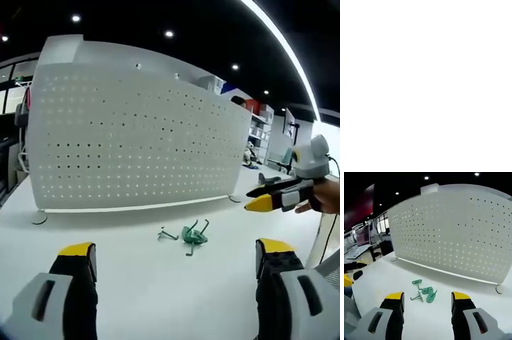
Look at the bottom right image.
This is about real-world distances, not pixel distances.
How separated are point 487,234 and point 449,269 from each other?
0.23 metres

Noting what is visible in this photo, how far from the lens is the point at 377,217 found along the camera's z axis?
4636 millimetres

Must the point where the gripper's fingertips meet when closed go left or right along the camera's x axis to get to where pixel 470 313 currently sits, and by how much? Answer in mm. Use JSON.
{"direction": "right", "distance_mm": 31}

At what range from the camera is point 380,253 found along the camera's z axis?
9.154ft

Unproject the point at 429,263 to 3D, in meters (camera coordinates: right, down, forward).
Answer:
(0.010, 0.041, 0.388)

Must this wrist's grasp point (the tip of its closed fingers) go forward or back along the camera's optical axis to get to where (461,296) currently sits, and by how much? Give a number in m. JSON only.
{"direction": "back", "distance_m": 0.041}

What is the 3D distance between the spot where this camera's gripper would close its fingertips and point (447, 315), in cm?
13.7

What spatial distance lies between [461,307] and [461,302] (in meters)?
0.01

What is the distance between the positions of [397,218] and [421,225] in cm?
17.6

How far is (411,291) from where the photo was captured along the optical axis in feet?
0.87

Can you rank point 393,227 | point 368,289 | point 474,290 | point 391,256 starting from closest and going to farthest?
point 474,290, point 368,289, point 393,227, point 391,256

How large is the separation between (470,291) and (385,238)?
2914mm

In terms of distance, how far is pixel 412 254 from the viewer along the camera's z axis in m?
0.43

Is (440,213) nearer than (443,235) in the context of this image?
Yes

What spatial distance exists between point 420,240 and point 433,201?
19.6cm

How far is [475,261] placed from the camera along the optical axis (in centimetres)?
25.3

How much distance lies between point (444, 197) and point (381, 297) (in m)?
0.47

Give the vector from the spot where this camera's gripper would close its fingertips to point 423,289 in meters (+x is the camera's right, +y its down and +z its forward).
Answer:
(-0.031, 0.068, 0.142)

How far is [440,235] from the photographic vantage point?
0.949 feet

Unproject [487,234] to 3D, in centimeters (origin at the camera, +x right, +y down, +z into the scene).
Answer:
(20.6, -7.8, 18.6)

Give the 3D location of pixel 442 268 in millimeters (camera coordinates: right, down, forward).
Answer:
(72, 61, 356)

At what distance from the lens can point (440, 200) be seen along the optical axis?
0.22 meters

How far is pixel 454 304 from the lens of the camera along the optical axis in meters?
0.07

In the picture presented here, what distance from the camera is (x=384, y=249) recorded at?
2.33m

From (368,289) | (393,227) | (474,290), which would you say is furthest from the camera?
(393,227)

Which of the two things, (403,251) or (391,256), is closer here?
(403,251)

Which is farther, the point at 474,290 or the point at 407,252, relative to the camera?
the point at 407,252
